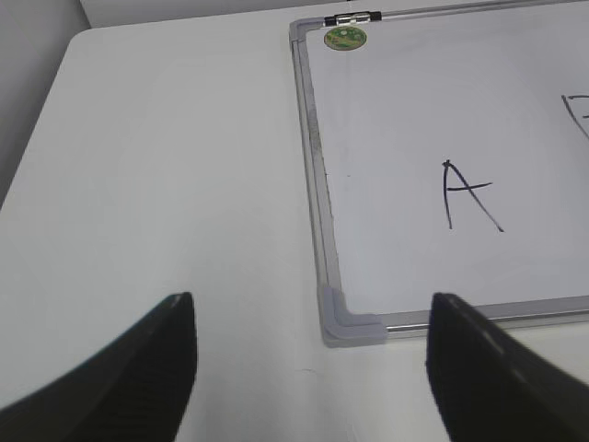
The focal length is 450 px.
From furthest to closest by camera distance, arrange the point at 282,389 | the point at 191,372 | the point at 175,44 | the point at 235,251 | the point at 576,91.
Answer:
the point at 175,44 → the point at 576,91 → the point at 235,251 → the point at 282,389 → the point at 191,372

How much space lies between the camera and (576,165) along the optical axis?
1.417 feet

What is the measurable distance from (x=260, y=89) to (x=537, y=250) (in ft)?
1.114

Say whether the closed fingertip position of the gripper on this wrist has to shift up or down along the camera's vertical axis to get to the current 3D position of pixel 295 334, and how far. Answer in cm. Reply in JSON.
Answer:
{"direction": "down", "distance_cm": 6.8}

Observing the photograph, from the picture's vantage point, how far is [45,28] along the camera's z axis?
623 mm

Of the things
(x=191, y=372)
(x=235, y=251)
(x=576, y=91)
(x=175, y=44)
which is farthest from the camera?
(x=175, y=44)

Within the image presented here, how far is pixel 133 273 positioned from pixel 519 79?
458 millimetres

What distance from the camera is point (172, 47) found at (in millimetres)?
611

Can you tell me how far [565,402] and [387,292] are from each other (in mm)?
299

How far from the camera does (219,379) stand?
0.334m

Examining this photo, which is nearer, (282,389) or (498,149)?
(282,389)

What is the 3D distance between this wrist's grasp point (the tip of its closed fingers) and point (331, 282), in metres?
0.254

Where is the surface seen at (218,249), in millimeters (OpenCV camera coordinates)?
(-68, 38, 405)

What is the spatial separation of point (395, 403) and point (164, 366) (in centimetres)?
26.0

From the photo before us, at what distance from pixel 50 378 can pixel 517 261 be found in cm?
37.6

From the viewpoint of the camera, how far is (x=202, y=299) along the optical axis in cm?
37.5

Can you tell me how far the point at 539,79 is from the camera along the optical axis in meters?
0.513

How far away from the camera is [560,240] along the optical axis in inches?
15.07

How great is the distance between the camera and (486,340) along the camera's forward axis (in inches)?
3.58

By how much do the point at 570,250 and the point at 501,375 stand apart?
13.89 inches

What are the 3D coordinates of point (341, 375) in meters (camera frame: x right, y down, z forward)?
(0.034, 0.123, 0.330)

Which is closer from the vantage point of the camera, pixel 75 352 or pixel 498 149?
pixel 75 352

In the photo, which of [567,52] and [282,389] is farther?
[567,52]

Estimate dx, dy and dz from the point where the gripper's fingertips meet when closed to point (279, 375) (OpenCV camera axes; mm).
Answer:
(-13, 92, 213)

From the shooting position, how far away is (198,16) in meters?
0.699

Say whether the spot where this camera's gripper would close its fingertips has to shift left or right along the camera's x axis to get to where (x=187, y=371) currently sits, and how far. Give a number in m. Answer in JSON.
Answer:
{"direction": "left", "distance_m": 0.029}

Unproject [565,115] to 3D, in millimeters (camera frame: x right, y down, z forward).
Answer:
(282, -94, 475)
